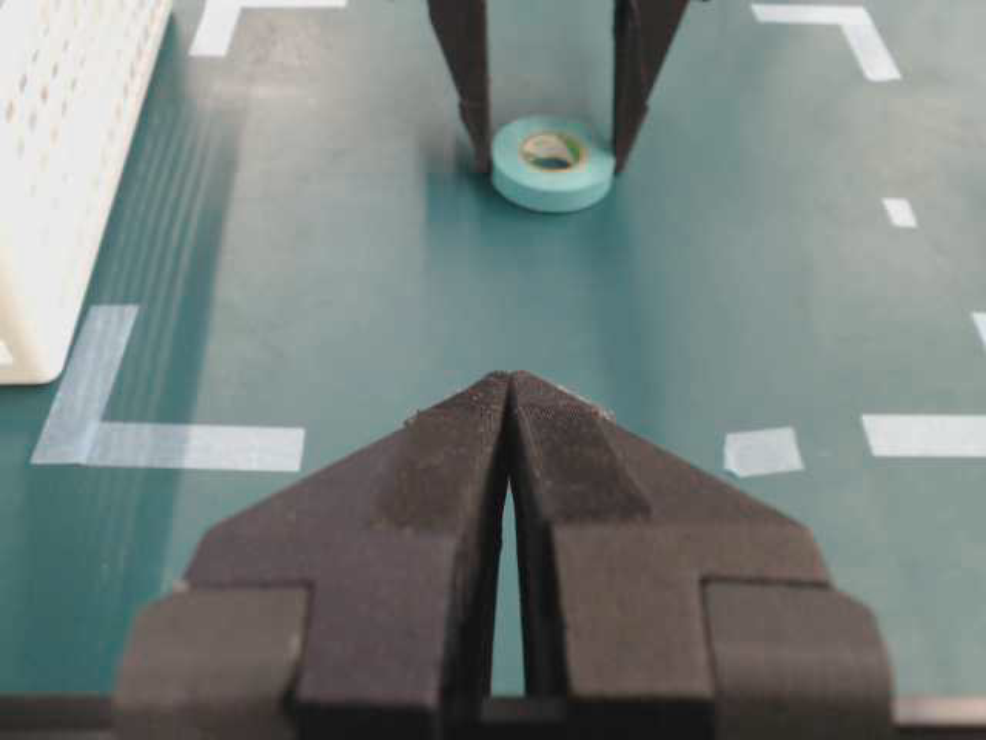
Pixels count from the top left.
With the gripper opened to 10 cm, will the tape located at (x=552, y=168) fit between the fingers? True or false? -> True
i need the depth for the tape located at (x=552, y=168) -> Close to 41.0 cm.
